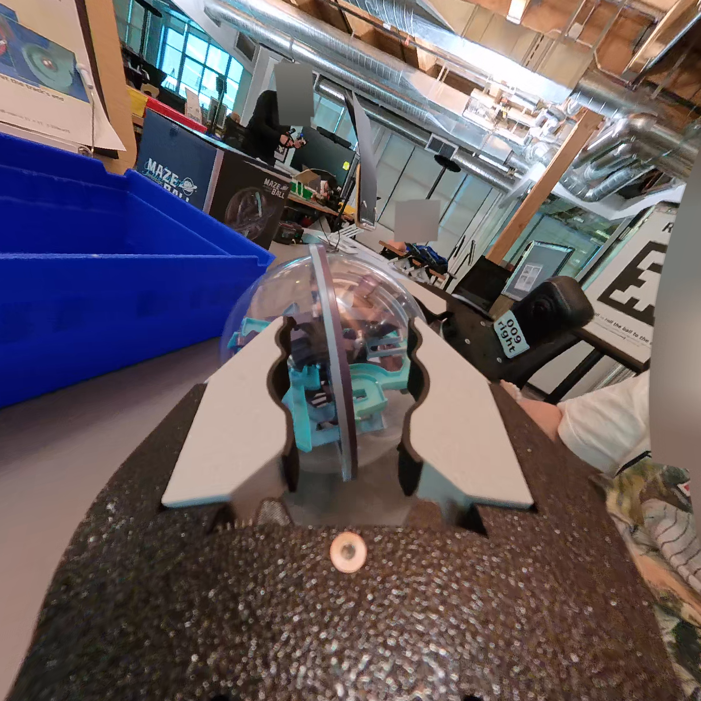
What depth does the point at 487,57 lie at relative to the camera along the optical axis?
110.84 inches

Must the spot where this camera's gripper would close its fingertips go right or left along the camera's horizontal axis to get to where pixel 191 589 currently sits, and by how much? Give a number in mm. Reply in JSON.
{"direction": "left", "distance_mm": 25}

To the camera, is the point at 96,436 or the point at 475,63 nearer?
the point at 96,436

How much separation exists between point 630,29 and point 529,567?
191.77 inches

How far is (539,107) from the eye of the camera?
3115 mm

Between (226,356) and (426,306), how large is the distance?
7.04 inches

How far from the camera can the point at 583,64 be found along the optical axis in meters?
2.601

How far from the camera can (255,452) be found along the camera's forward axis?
0.234 ft

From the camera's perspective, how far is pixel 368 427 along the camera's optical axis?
16.1 cm

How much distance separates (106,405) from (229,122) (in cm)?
444.7

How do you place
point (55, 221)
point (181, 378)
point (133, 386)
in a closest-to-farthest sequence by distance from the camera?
point (133, 386)
point (181, 378)
point (55, 221)

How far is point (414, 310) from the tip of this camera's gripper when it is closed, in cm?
4.6

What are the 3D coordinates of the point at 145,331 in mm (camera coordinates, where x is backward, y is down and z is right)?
(-225, -15, -157)

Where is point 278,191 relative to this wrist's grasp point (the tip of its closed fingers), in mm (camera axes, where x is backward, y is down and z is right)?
(-387, -277, -132)

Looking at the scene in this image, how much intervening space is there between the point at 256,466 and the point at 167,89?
238.80 inches

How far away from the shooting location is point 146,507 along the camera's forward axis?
6.0 centimetres

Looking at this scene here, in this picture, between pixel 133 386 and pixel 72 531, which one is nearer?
pixel 72 531

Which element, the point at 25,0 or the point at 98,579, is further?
the point at 25,0

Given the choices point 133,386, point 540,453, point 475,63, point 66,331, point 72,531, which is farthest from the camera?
point 475,63

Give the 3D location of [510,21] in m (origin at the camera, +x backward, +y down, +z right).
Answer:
(-2.644, -2.959, 1.440)

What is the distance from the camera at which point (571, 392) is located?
360.1 centimetres

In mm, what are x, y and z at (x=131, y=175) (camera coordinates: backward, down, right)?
(-341, -203, -253)

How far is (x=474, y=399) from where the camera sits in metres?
0.087

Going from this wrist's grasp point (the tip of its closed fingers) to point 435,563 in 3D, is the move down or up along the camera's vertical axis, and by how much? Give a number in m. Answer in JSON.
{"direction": "down", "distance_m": 0.050}

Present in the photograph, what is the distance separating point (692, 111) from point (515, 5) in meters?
1.870

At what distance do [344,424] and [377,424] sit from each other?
0.037 m

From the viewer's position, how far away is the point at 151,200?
1.129ft
